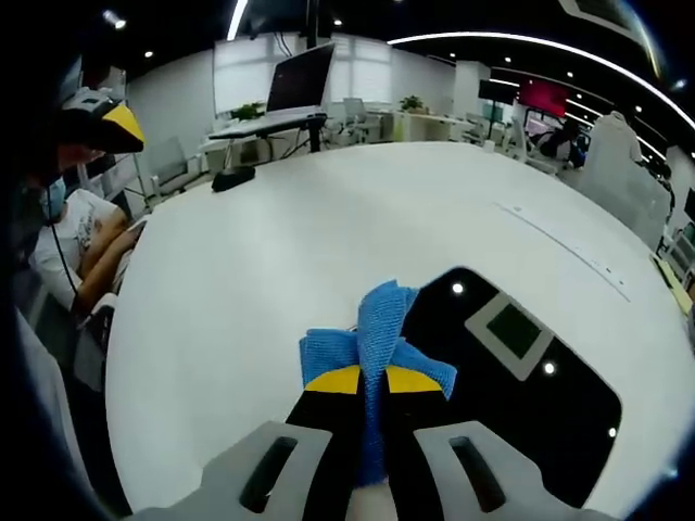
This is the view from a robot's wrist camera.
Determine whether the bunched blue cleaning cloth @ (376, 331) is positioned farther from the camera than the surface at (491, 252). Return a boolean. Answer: false
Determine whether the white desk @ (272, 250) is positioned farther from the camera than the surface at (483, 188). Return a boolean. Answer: false
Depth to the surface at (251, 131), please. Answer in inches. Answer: 16.5 in
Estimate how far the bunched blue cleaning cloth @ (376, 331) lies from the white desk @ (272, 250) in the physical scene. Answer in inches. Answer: 6.3 in
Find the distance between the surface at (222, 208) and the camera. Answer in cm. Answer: 31.7 cm
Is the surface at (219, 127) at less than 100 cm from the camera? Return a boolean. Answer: false
